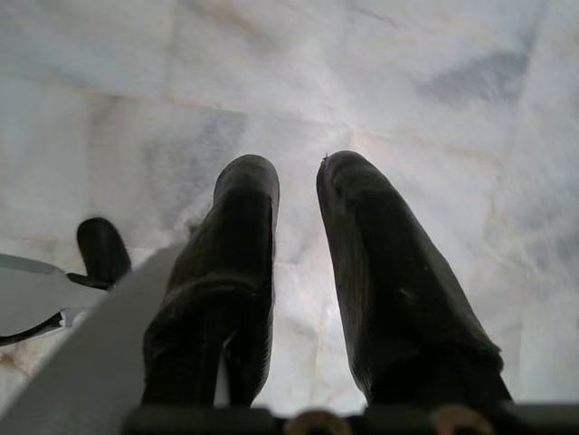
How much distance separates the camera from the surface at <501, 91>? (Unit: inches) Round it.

Estimated at 25 inches.

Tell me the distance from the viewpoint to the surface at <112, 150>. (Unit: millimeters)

Looks like 605 millimeters.

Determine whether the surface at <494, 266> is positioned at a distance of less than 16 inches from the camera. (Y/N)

N

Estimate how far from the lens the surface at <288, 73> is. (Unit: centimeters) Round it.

Around 60 centimeters.

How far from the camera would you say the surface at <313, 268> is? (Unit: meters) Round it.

That's 0.64 meters.

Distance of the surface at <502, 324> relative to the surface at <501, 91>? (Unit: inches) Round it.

Just about 17 inches.

